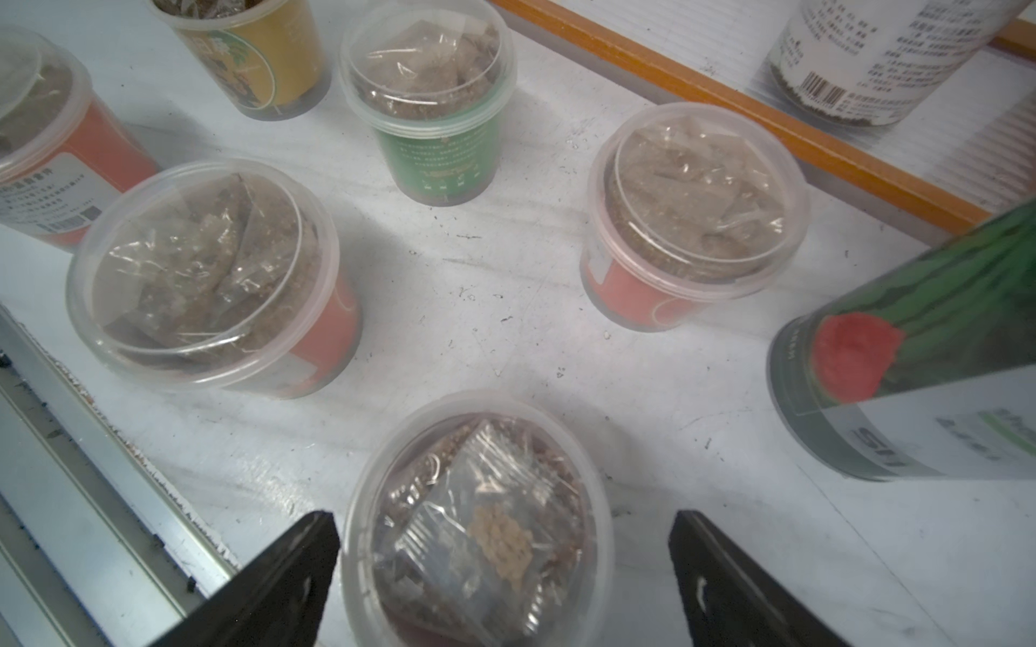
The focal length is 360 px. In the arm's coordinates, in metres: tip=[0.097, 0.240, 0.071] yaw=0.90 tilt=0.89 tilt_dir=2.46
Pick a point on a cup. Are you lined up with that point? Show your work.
Cup: pixel (476, 492)
Spot straight below the gripper: (508, 530)
Error right in the picture ≈ -0.009 m
Error up in the picture ≈ 0.008 m
Picture right, in the arm's axes = (cos(yaw), sin(yaw)) = (cos(0.90), sin(0.90)) = (0.622, 0.783)
Picture up, in the arm's axes = (-sin(yaw), cos(yaw)) = (-0.783, 0.622)
Move = error right * picture right + error up * picture up = -0.009 * (0.622, 0.783) + 0.008 * (-0.783, 0.622) = (-0.012, -0.002) m
Goal = tip + move = (0.097, 0.240) + (-0.012, -0.002) = (0.085, 0.238) m
Distance to move = sqrt((-0.012)^2 + (-0.002)^2) = 0.012 m
Lined up (within 0.02 m)? 0.012 < 0.02, so yes
